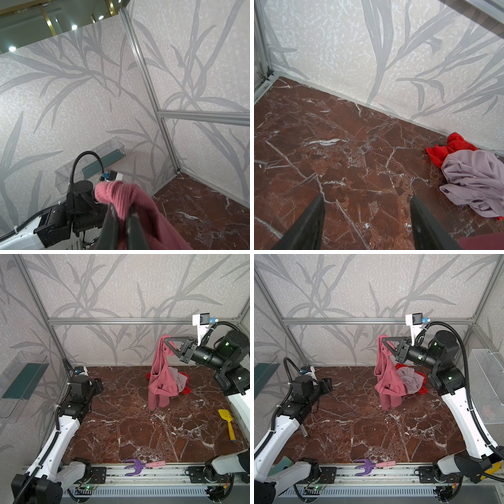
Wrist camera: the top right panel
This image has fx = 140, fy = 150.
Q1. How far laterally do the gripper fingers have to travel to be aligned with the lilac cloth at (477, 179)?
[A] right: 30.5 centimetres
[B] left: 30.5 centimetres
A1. A

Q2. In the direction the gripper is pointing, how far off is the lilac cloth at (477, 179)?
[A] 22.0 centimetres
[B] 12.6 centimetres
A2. A

